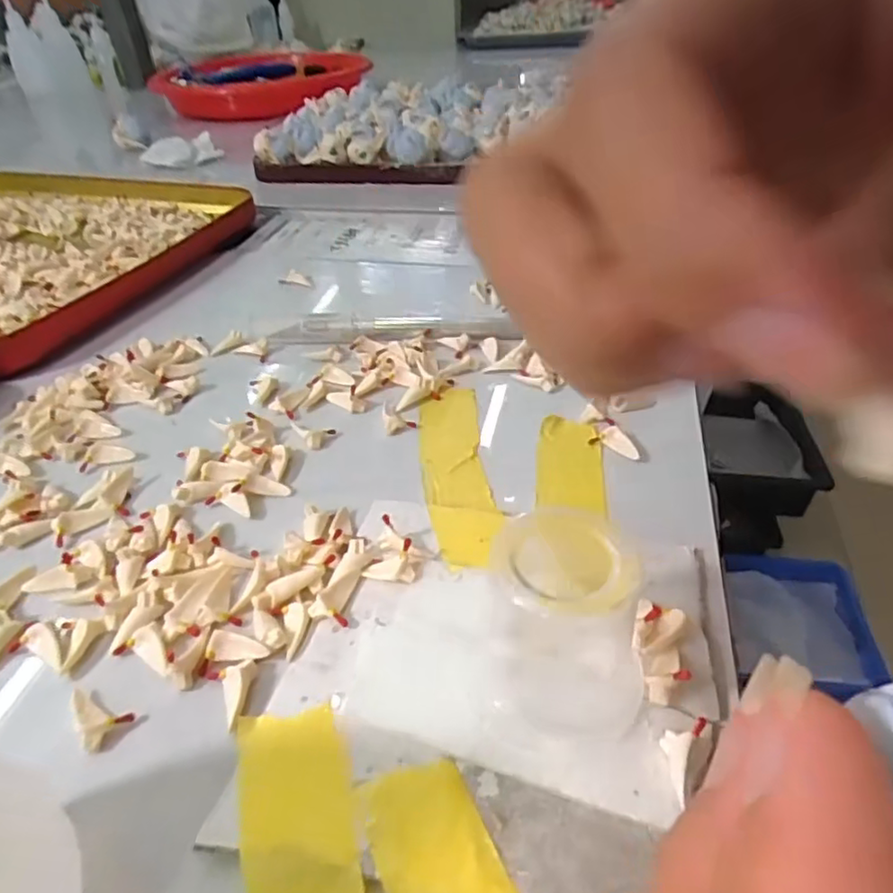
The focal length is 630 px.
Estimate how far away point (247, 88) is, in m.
0.634
